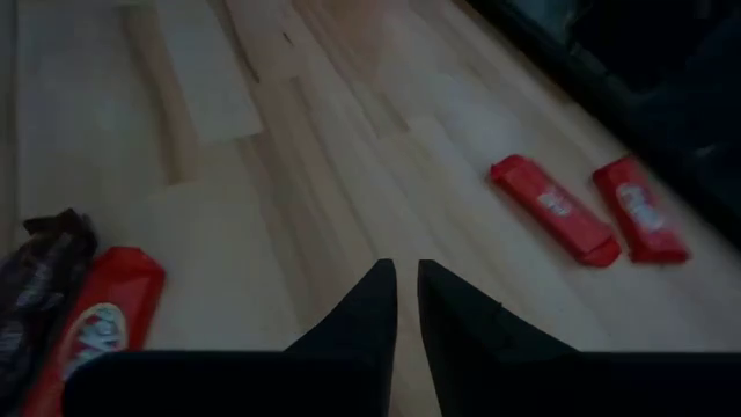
The red KitKat bar at column 585, row 236 and the red candy at column 107, row 326 differ in depth, and the closer of them is the red candy.
The length of the red KitKat bar at column 585, row 236 is about 3 inches.
